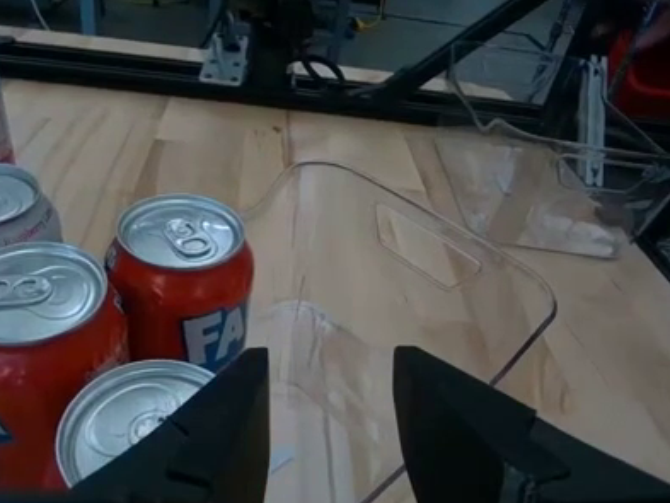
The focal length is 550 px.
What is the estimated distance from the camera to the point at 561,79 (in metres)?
0.708

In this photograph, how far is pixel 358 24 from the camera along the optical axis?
371.8cm

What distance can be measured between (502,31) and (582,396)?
0.449 m

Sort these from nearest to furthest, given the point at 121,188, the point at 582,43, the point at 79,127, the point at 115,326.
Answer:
the point at 115,326 < the point at 121,188 < the point at 79,127 < the point at 582,43

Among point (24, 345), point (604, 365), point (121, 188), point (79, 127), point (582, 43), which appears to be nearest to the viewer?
point (24, 345)

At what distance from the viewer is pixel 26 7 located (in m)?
2.907

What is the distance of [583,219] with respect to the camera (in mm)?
533

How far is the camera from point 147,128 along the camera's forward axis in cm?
57.6

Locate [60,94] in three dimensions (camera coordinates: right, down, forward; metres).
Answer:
(-0.313, -0.179, 0.604)

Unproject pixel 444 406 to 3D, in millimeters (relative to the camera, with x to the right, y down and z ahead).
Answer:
(15, 22, 81)

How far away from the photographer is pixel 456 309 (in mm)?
428

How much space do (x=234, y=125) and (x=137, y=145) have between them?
118 millimetres

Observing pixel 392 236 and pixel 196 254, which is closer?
pixel 196 254

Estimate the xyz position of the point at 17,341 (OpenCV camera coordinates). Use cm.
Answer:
(-10.3, 2.9, 16.8)

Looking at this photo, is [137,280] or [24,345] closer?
[24,345]

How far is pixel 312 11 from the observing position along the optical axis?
0.657 m

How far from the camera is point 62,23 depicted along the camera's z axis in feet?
8.782

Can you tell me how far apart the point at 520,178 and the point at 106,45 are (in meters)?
0.557

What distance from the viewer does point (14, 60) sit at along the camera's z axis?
0.621 m

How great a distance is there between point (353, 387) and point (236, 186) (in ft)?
0.803

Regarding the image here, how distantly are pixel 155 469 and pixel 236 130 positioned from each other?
1.903 feet

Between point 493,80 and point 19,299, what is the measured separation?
0.733m
